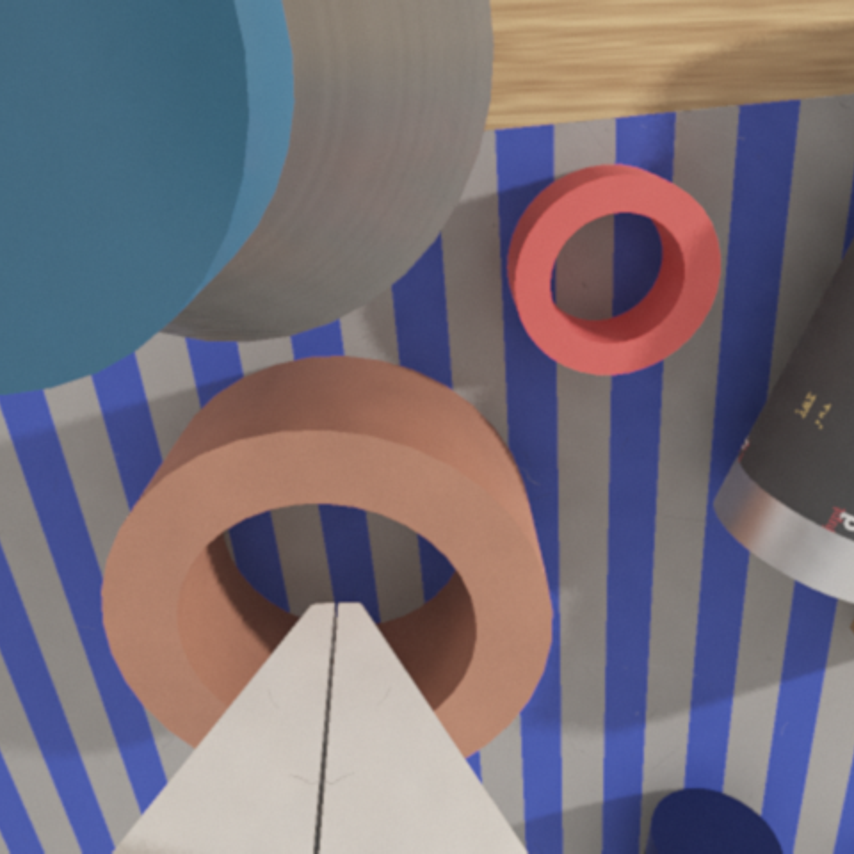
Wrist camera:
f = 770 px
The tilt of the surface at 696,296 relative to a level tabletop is 0 degrees.
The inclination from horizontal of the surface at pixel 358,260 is 63 degrees.
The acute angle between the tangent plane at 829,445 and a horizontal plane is 51 degrees.
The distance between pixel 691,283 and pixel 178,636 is 15.4 cm.
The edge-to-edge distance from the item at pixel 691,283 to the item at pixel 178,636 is 2.8 cm.
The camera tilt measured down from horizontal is 65 degrees.
